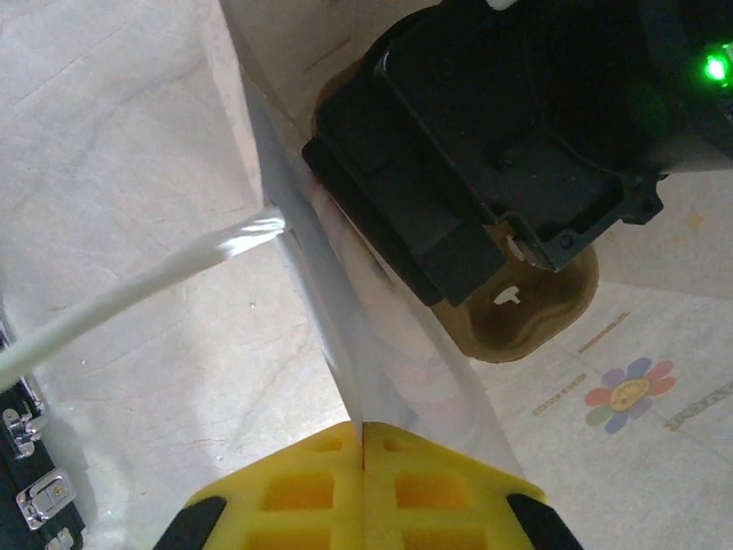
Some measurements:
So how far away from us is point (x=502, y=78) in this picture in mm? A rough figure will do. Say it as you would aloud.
Ninety-four millimetres
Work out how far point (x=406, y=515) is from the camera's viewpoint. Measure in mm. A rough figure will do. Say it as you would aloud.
Sixty-two millimetres
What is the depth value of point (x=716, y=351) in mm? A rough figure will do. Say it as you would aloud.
Three hundred forty-five millimetres
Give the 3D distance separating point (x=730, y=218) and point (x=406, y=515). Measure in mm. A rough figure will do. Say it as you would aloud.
Three hundred ninety-three millimetres
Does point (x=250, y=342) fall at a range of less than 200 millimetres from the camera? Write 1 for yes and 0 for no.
0
